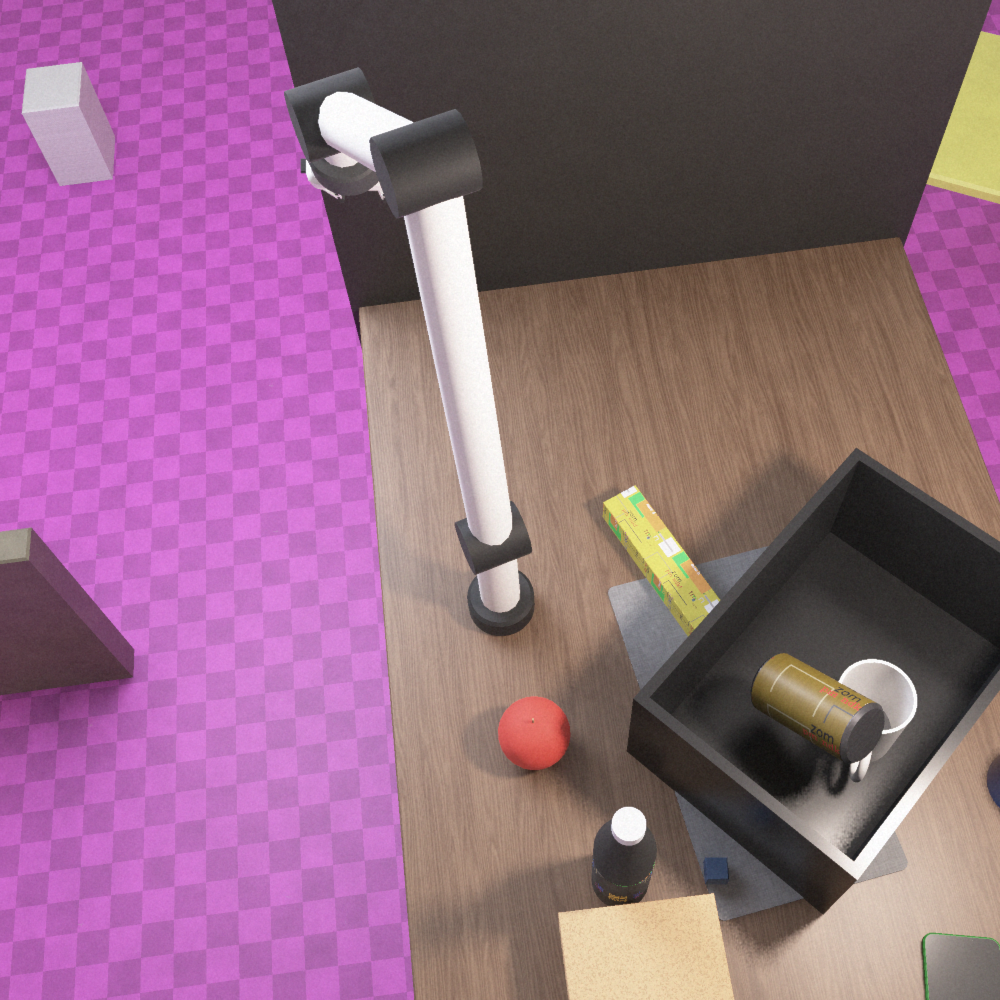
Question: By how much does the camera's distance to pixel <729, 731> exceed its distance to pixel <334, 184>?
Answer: 0.8 feet

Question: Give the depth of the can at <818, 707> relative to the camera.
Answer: 3.8 feet

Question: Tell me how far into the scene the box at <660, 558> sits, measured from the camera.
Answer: 4.6 feet

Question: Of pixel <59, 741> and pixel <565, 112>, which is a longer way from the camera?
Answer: Pixel <59, 741>

